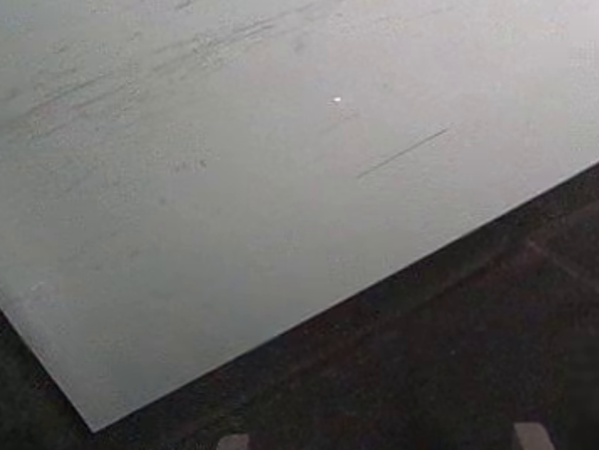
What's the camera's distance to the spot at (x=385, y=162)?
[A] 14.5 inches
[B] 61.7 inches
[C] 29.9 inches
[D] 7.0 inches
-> C
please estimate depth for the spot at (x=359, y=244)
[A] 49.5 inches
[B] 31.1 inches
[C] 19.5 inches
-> B
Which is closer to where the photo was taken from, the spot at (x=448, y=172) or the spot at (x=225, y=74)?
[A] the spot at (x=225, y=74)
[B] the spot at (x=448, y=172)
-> A
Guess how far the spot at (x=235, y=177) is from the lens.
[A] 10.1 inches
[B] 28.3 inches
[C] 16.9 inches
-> B
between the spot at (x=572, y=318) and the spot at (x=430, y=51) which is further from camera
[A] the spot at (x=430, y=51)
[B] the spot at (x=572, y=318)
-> A
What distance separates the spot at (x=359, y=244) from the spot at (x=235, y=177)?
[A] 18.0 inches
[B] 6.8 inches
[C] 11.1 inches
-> B
